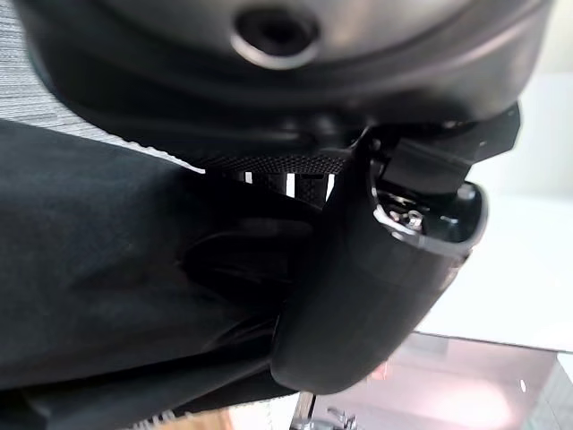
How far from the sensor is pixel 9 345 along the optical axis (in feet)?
0.226

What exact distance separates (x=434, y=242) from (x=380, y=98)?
0.097 ft

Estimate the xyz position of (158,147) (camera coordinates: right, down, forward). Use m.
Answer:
(-0.035, -0.019, 0.067)

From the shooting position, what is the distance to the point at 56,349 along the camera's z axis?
2.95 inches

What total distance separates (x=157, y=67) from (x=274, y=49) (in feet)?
0.065

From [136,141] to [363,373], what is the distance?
0.083 meters

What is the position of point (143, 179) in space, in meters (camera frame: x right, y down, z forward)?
(-0.053, -0.016, 0.092)

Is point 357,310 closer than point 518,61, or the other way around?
point 518,61

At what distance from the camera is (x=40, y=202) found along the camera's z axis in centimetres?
8.0

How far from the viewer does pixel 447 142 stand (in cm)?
5.5

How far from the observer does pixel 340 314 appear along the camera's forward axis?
66 millimetres

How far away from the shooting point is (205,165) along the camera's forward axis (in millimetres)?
85

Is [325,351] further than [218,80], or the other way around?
[325,351]

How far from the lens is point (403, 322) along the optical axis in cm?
6.4

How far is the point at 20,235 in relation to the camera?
0.250 feet

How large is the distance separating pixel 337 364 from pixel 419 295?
0.031 metres

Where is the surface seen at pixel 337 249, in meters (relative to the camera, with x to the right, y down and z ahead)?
(0.008, 0.005, 0.061)

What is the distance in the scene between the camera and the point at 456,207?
6.3 centimetres

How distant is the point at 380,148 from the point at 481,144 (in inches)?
0.80

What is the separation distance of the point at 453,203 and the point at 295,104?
0.139 feet
